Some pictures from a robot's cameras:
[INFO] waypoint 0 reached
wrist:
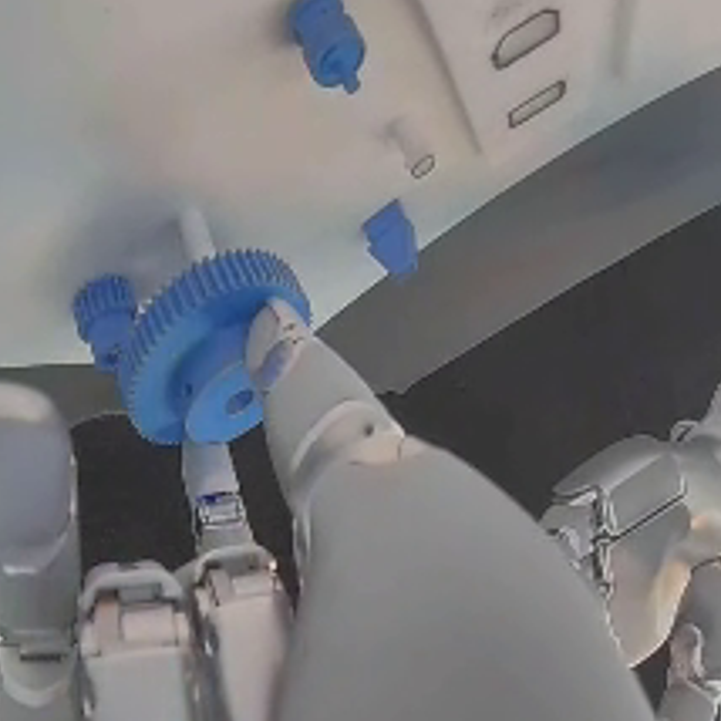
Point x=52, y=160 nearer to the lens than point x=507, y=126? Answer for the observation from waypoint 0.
Yes
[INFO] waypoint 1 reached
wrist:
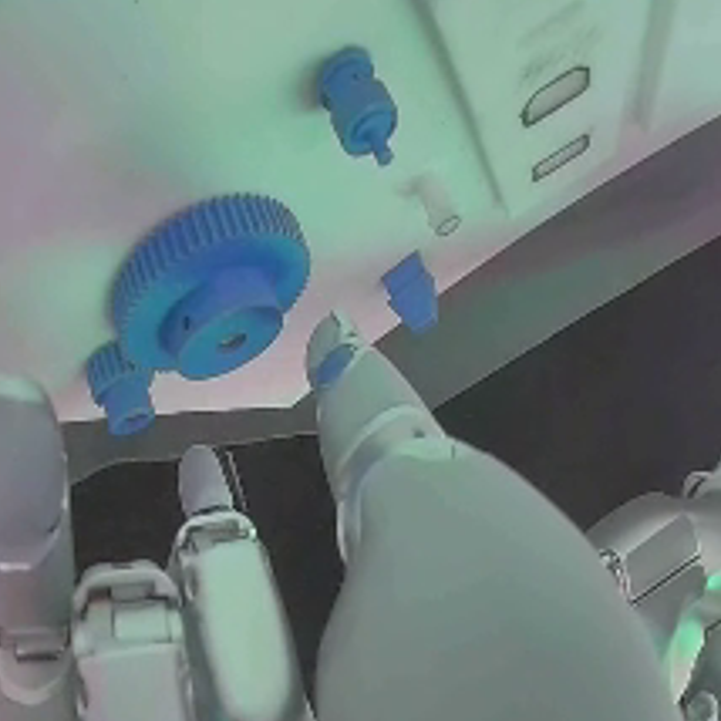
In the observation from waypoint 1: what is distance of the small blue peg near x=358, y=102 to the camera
9.9 centimetres
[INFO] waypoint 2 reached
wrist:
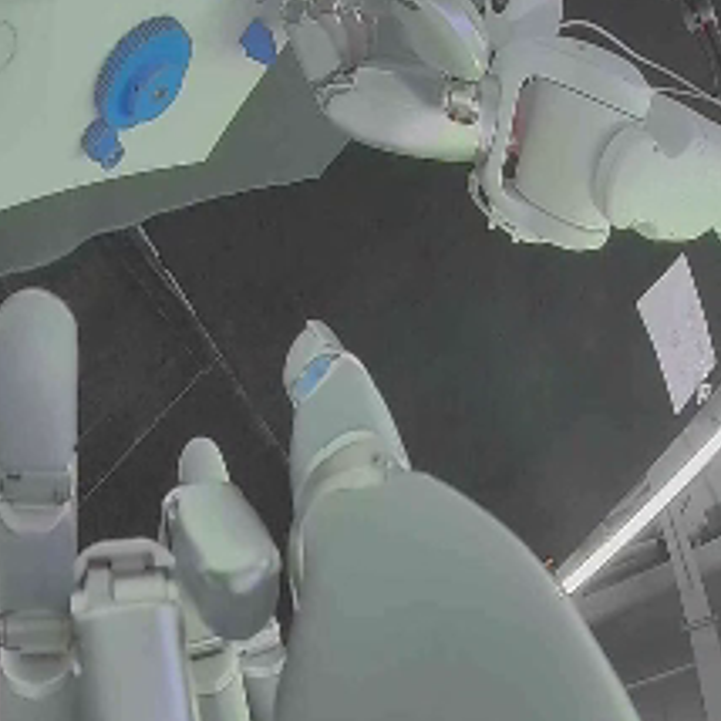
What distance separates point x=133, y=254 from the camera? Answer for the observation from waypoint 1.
11.4 centimetres
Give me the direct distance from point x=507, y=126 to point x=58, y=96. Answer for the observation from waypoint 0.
15.4 centimetres
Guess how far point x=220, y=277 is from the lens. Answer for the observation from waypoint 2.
102.8 centimetres
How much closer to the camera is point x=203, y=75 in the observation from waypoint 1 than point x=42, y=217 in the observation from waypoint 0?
2.2 centimetres
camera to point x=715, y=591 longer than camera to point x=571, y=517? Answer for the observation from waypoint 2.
Yes
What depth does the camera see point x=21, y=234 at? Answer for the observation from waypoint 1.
8.5 centimetres
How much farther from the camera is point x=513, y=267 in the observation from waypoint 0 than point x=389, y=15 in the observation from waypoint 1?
31.1 centimetres
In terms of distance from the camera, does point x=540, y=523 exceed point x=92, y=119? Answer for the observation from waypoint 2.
Yes
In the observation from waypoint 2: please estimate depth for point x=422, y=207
102.1 centimetres
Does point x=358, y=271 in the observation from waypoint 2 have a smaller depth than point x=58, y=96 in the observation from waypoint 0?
No
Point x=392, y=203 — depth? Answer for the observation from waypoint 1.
16.4 centimetres
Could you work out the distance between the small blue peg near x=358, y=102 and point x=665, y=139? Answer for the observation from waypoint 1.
18.6 centimetres
